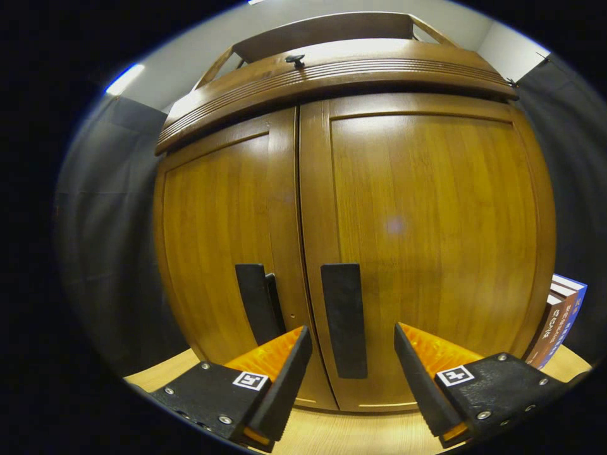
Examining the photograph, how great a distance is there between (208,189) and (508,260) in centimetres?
36.4

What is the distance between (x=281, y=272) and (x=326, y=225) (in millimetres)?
75

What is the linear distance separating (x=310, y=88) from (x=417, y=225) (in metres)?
0.200

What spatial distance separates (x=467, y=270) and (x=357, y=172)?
0.505 ft

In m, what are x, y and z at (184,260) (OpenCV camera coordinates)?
(-0.180, 0.053, 0.262)

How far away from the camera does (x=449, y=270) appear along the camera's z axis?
0.150 meters

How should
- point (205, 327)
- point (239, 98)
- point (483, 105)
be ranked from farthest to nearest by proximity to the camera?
point (205, 327)
point (239, 98)
point (483, 105)

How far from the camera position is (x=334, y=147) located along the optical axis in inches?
7.24

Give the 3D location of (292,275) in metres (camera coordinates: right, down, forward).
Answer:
(-0.013, 0.056, 0.204)

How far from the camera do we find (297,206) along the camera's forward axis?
7.83 inches

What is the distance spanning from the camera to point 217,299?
24.7 centimetres

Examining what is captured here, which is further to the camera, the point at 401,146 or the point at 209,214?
the point at 209,214

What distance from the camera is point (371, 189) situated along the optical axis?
0.174 metres

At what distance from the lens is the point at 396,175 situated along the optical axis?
0.543 ft

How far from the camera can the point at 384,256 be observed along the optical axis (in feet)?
0.566

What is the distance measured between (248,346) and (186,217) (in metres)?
0.225

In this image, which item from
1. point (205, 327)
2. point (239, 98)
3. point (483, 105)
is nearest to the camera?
point (483, 105)

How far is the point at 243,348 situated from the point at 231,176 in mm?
269

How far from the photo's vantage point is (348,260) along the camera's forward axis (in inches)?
7.25

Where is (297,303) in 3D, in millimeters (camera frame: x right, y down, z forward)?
(-9, 92, 205)

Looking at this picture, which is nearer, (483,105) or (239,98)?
(483,105)

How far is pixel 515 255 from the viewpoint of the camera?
12.0 centimetres

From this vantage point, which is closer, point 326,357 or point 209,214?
point 326,357
